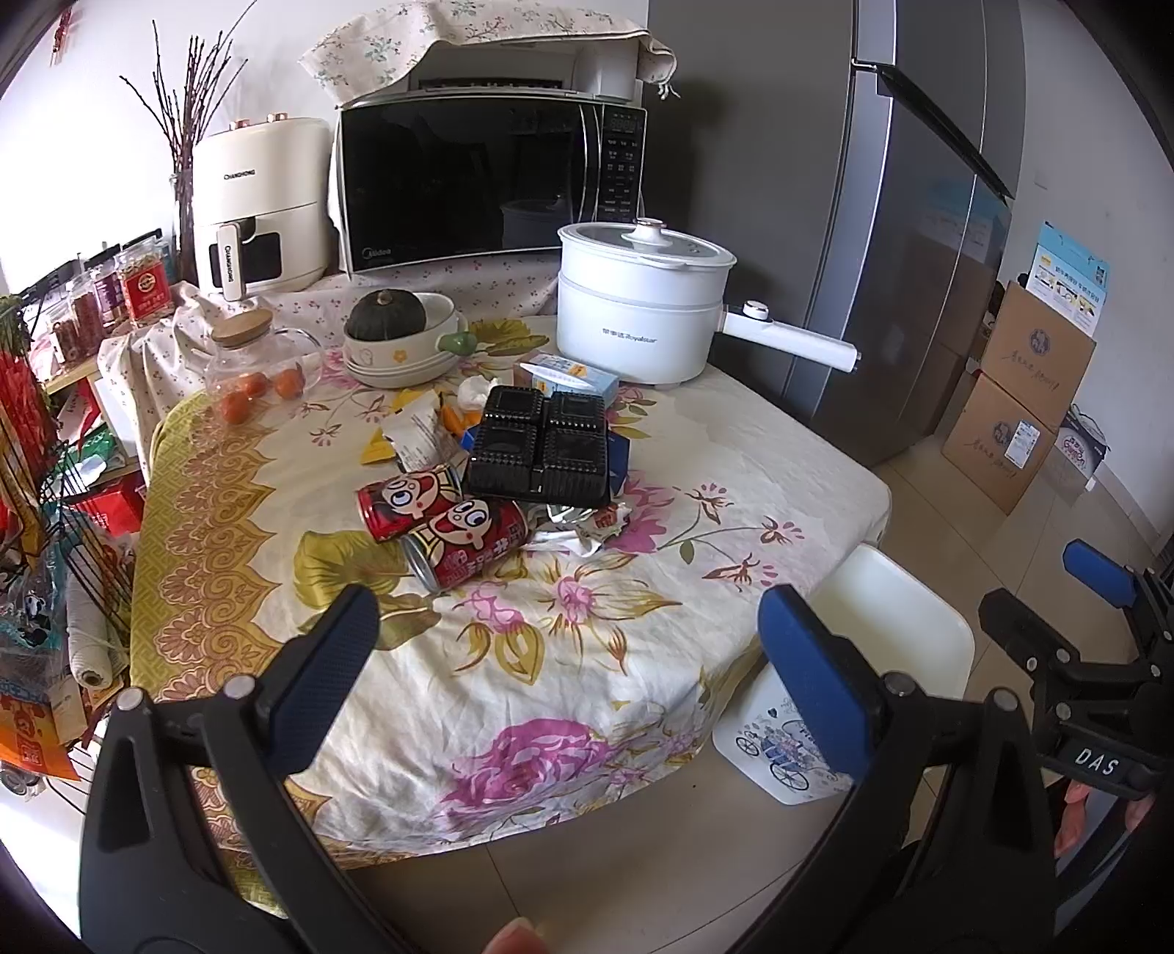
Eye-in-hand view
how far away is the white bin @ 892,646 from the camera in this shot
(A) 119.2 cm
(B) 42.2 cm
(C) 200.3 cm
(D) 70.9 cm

B

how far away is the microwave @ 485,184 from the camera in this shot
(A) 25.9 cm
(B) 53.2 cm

B

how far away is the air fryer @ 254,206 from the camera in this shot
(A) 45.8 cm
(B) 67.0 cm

A

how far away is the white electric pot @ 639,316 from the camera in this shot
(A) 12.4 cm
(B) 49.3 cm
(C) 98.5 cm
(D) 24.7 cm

B

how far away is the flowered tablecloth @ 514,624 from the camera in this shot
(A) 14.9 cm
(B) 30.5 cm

B

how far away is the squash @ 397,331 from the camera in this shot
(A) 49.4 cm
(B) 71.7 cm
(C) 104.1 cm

A

